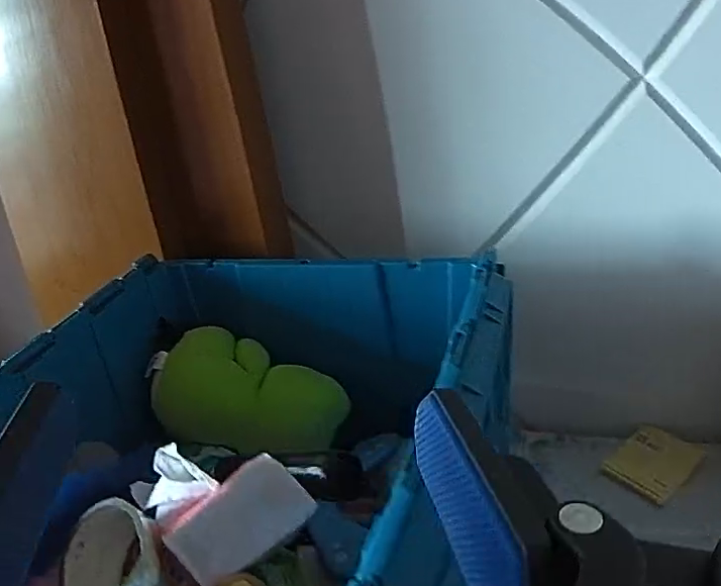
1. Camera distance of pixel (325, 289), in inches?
About 25.2 in.
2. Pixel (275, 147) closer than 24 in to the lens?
No.
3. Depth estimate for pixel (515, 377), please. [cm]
About 79.0 cm.
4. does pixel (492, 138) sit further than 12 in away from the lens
Yes.
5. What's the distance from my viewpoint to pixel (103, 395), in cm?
About 59.7 cm.
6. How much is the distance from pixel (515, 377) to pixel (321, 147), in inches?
About 15.1 in.
